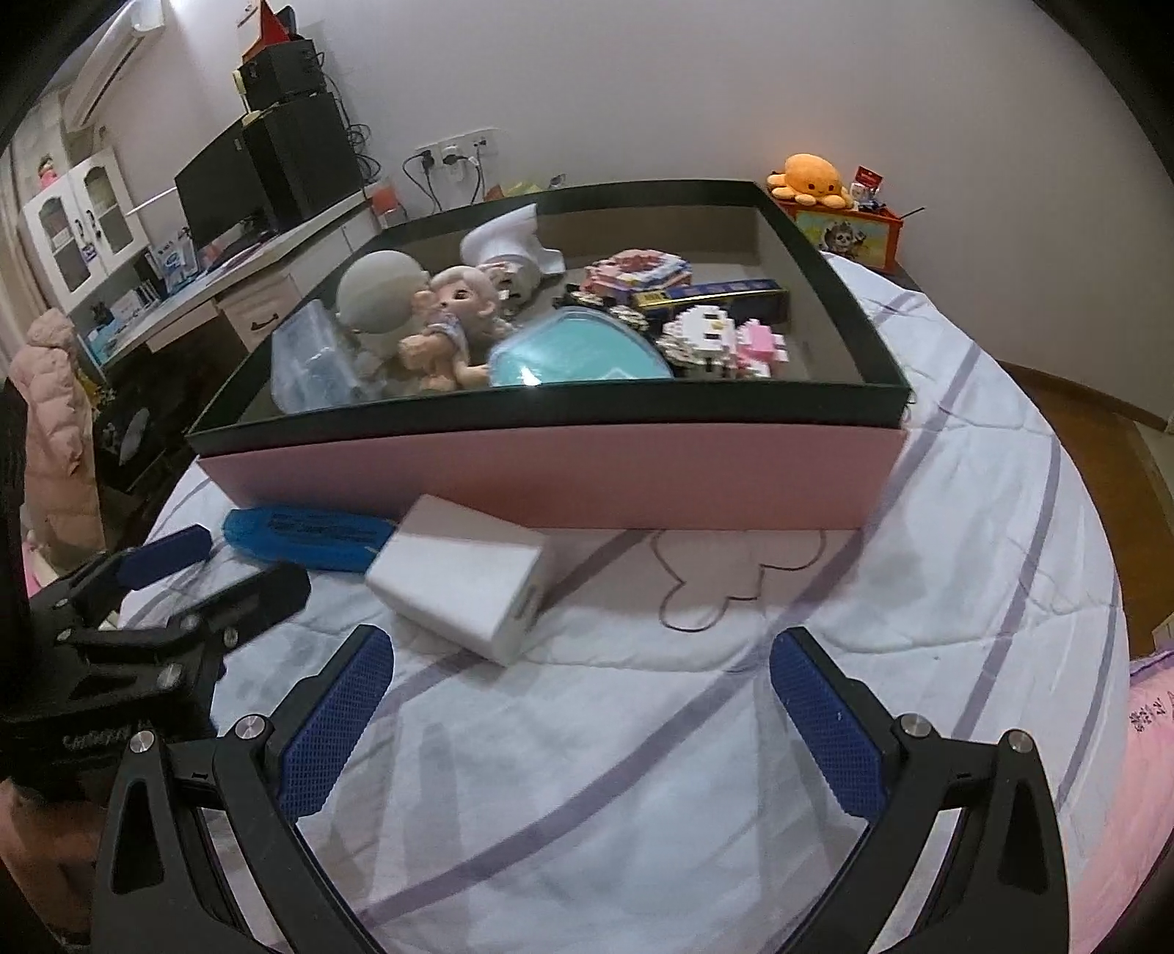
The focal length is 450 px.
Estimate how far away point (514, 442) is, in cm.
12.3
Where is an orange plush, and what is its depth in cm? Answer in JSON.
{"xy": [810, 176], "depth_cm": 72.2}
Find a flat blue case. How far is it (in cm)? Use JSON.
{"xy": [307, 536], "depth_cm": 16.0}
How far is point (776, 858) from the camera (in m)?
0.079
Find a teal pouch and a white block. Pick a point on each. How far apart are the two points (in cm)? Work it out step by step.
Teal pouch: pixel (579, 361), depth: about 15.0 cm
White block: pixel (461, 580), depth: about 12.6 cm
Offset in the image plane: about 7.8 cm
Depth offset = 15.0 - 12.6 = 2.4 cm
Distance = sqrt(offset in the image plane^2 + depth offset^2) = sqrt(7.8^2 + 2.4^2) = 8.2 cm
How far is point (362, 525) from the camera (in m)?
0.159
